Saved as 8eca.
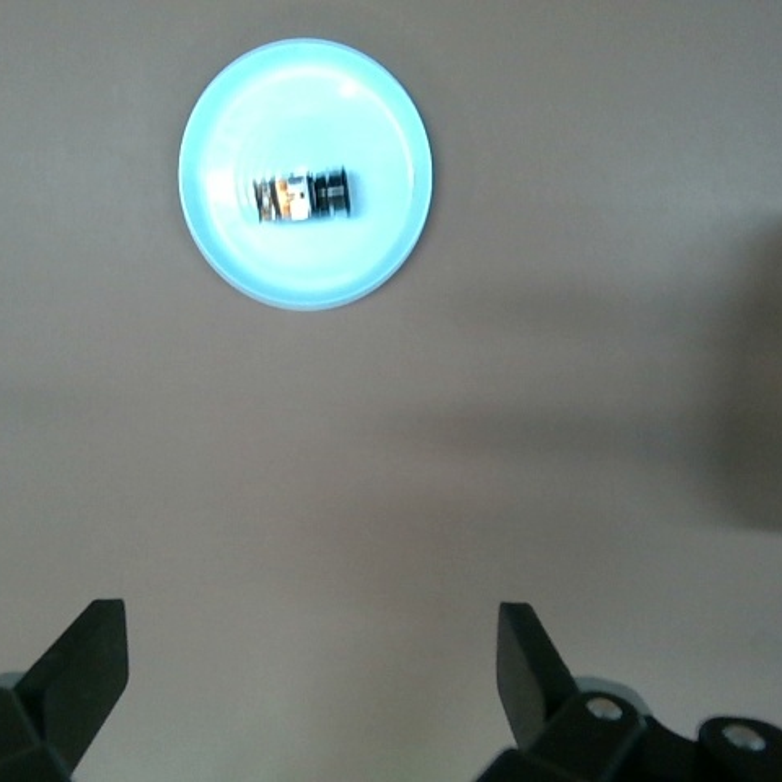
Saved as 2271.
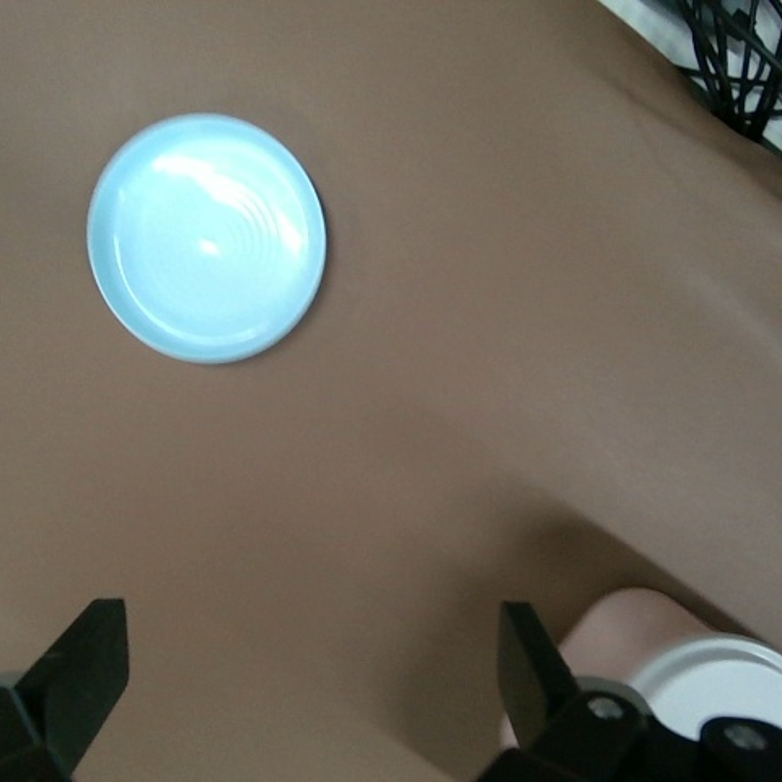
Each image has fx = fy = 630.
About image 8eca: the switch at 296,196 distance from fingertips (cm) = 34
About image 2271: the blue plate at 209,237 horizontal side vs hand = left
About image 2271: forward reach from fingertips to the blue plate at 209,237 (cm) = 35
